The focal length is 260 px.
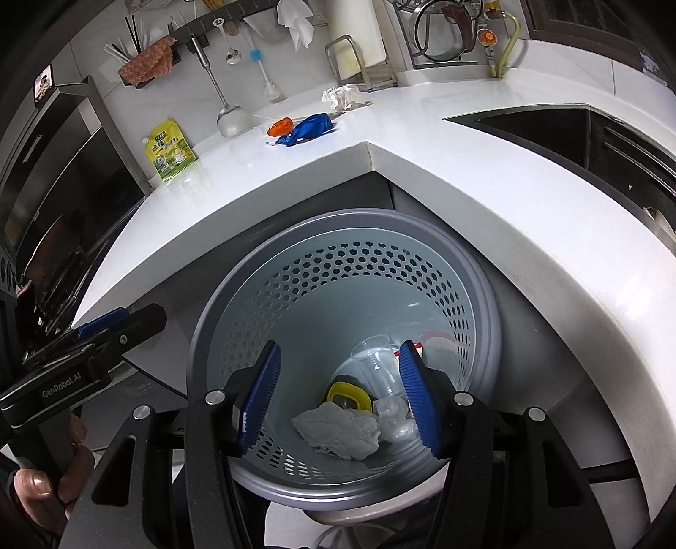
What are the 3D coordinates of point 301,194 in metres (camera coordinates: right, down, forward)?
(-0.039, -0.096, 0.253)

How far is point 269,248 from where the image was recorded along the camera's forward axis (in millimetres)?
278

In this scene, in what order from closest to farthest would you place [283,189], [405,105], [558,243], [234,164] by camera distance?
1. [558,243]
2. [283,189]
3. [405,105]
4. [234,164]

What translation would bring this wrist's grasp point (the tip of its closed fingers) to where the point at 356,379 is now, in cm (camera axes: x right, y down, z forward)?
(2.5, 11.0, 26.9)

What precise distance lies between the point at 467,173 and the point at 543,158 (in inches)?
2.98

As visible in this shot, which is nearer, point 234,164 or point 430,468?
point 430,468

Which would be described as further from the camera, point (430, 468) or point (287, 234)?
point (287, 234)

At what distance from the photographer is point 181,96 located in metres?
0.494

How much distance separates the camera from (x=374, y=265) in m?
0.300

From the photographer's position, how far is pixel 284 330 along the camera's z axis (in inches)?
13.14

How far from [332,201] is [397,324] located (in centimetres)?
18.4

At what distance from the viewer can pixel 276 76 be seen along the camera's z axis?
558 mm

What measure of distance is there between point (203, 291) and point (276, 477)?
0.790 ft

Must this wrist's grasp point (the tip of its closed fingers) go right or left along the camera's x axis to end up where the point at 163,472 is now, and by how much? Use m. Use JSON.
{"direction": "left", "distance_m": 0.055}

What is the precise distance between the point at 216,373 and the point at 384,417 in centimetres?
22.5

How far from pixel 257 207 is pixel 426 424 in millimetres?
242

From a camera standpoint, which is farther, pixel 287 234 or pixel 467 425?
pixel 287 234

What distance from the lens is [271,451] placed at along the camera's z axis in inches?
7.80

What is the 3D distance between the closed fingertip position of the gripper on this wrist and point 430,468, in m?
0.078

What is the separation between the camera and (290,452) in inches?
8.73

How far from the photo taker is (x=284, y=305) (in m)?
0.324

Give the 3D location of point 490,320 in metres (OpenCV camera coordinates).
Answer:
(0.097, 0.020, 0.146)

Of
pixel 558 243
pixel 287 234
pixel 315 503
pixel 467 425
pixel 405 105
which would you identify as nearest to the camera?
pixel 467 425

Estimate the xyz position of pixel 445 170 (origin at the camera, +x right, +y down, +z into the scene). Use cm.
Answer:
(7.2, -7.9, 15.2)

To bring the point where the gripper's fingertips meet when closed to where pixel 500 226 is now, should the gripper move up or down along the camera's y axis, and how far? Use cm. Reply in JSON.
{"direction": "up", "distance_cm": 6.9}

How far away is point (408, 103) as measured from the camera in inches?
12.63

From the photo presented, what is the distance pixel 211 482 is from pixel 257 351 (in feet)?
0.882
